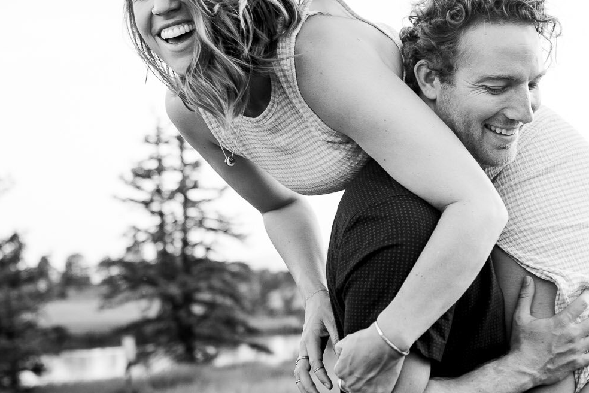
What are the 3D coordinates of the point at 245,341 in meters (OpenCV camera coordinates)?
(-1.73, 5.42, 31.96)

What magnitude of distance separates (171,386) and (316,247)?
25065mm

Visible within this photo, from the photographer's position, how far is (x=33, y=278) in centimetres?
3139

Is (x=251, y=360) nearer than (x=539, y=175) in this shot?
No

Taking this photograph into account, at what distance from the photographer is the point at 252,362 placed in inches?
1250

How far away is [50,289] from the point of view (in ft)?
107

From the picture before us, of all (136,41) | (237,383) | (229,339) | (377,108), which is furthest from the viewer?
(229,339)

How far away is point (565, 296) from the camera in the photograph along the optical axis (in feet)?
7.27

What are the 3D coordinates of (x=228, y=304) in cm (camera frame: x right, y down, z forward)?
(-243, 412, 3264)

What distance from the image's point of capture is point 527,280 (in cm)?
227

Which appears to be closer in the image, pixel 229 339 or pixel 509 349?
pixel 509 349

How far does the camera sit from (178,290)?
31.9 meters

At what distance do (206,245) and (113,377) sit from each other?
8627mm

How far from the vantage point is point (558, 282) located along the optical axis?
2233 millimetres

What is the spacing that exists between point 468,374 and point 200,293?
31.3 metres

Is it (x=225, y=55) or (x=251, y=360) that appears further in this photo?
(x=251, y=360)

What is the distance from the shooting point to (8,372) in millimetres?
29408

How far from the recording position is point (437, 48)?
2.30 meters

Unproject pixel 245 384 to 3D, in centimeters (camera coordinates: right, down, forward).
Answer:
(-106, 436, 1978)

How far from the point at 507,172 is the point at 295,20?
2.54 feet

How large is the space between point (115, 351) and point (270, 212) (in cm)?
6503

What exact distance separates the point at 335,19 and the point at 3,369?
29205 millimetres

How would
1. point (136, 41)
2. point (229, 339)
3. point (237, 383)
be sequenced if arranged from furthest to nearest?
point (229, 339) > point (237, 383) > point (136, 41)
